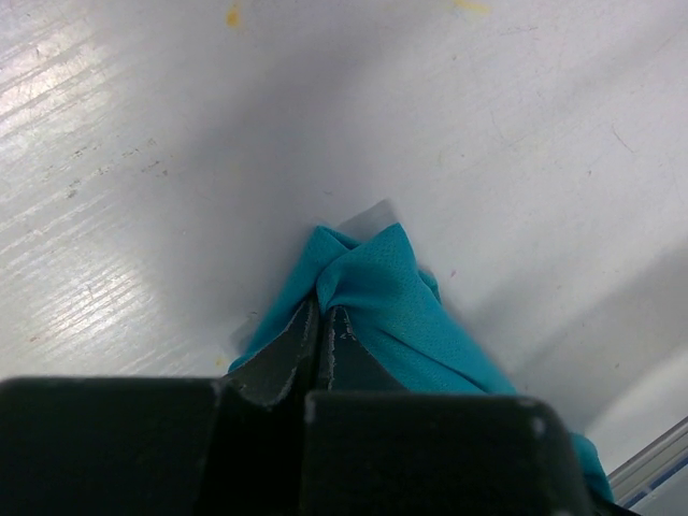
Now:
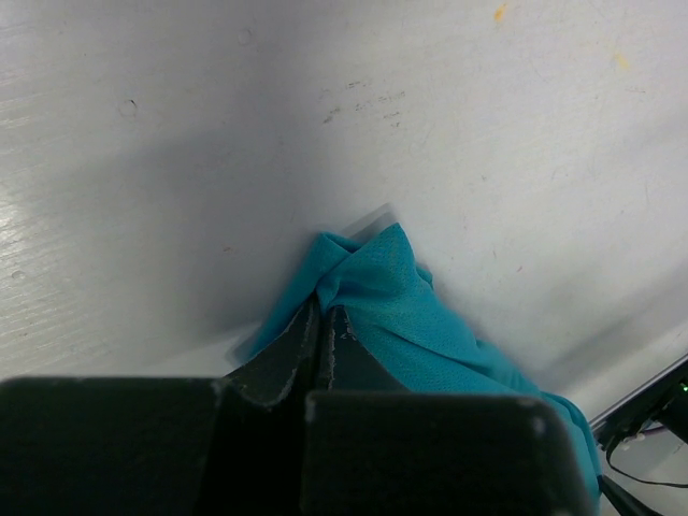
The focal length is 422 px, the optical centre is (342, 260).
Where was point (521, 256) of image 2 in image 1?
[447, 260]
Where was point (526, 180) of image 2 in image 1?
[398, 178]
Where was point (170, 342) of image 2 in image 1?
hidden
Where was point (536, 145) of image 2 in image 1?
[391, 137]
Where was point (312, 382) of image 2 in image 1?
on the gripper
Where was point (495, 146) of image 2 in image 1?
[323, 156]
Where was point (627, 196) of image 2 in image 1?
[587, 153]
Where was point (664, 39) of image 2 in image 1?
out of view
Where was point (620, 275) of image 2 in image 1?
[637, 244]
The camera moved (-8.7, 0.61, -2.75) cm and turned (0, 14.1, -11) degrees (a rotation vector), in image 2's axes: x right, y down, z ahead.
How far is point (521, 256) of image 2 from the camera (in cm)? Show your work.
Match in image 1: (447, 260)
Lens distortion: small
Without the rotation = (447, 260) rotated by (0, -14.1, 11) degrees = (340, 270)
Parallax in x = 340 - 521 = -181 px
Pixels from centre = 340 - 342 = -2 px
Depth = (focal length * move right - pixels from centre * move ahead) / parallax = (422 * (-8.7) - (-2) * (-2.75)) / (-181) = (-3671.4 - 5.5) / (-181) = -3676.9 / (-181) = 20.3 cm
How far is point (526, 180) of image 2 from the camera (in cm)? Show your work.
Match in image 1: (398, 178)
Lens distortion: small
Without the rotation = (398, 178) rotated by (0, -14.1, 11) degrees = (309, 181)
Parallax in x = 309 - 526 = -217 px
Pixels from centre = 309 - 342 = -33 px
Depth = (focal length * move right - pixels from centre * move ahead) / parallax = (422 * (-8.7) - (-33) * (-2.75)) / (-217) = (-3671.4 - 90.75) / (-217) = -3762.15 / (-217) = 17.3 cm
